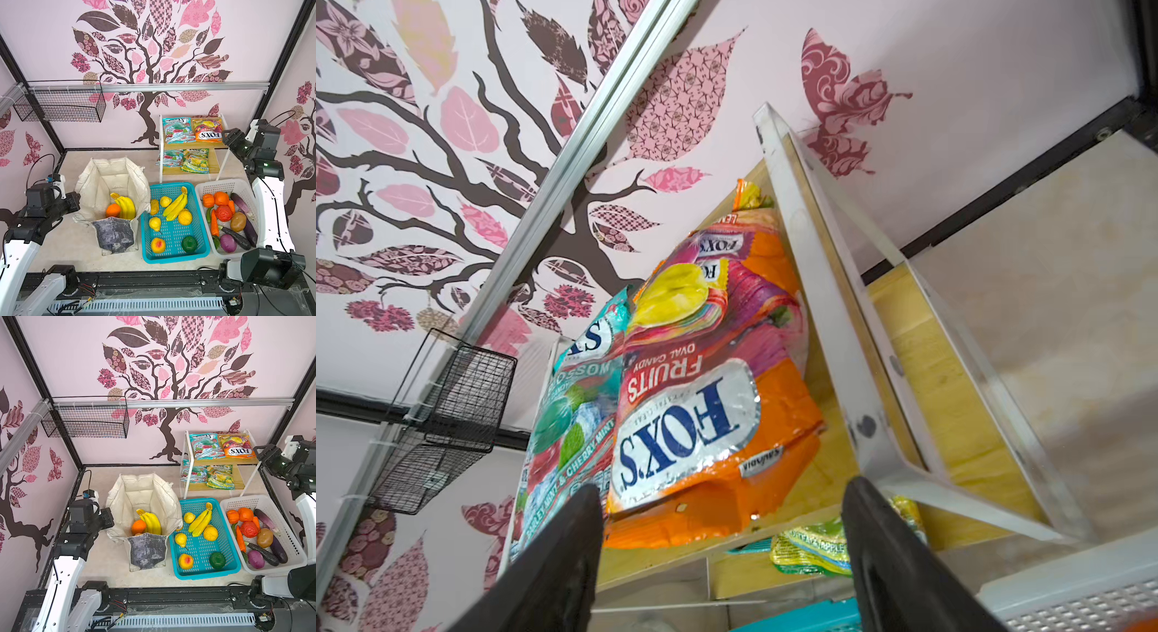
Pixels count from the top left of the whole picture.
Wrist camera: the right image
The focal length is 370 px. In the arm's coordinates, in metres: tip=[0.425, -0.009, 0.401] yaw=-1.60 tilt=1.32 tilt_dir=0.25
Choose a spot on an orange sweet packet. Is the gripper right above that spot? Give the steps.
Orange sweet packet: at (711, 386)
Spot straight below the gripper: (1037, 581)
Gap right in the picture ≈ -0.022 m
Gap up in the picture ≈ 0.045 m
Picture right, in the arm's axes = (cos(yaw), sin(yaw)) = (cos(-1.60), sin(-1.60)) = (-0.029, -1.000)
Picture up, in the arm's axes = (-sin(yaw), cos(yaw)) = (1.000, -0.029)
Move = gap right × picture right + gap up × picture up = -0.022 × (-0.029, -1.000) + 0.045 × (1.000, -0.029) = (0.046, 0.021) m
Goal = tip + move = (0.425, -0.009) + (0.046, 0.021) = (0.471, 0.012) m
Length of the move = √(0.046² + 0.021²) = 0.051 m
Lined up (within 0.02 m)? 0.051 ≥ 0.02, so no
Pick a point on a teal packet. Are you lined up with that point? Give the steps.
Teal packet: at (574, 420)
Spot straight below the gripper: (1037, 581)
Gap right in the picture ≈ -0.155 m
Gap up in the picture ≈ 0.074 m
Picture right, in the arm's axes = (cos(yaw), sin(yaw)) = (cos(-1.60), sin(-1.60)) = (-0.029, -1.000)
Picture up, in the arm's axes = (-sin(yaw), cos(yaw)) = (1.000, -0.029)
Move = gap right × picture right + gap up × picture up = -0.155 × (-0.029, -1.000) + 0.074 × (1.000, -0.029) = (0.078, 0.153) m
Goal = tip + move = (0.425, -0.009) + (0.078, 0.153) = (0.503, 0.144) m
Length of the move = √(0.078² + 0.153²) = 0.172 m
Lined up (within 0.02 m)? 0.172 ≥ 0.02, so no
